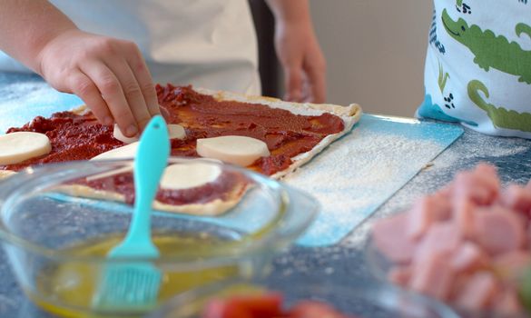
Q: Compare the brush handle with the blue silicone brush and say which is bigger.
A: the brush handle B: the blue silicone brush
A: B: the blue silicone brush
Q: Depth to the blue silicone brush, please.
A: 543 mm B: 880 mm
A: B: 880 mm
Q: Work out how far the brush handle @ (148, 178) is from the round mozzarella slice @ (232, 149).
A: 309 mm B: 483 mm
A: A: 309 mm
Q: How far does the round mozzarella slice @ (232, 149) extend at its longest?
A: 176 mm B: 71 mm C: 112 mm
A: B: 71 mm
Q: Hey, how wide's the brush handle? Answer in millimeters. Roughly is fine.
A: 19 mm
Q: I'd like the distance from the camera to the brush handle.
A: 233 mm B: 884 mm C: 1720 mm D: 454 mm
A: B: 884 mm
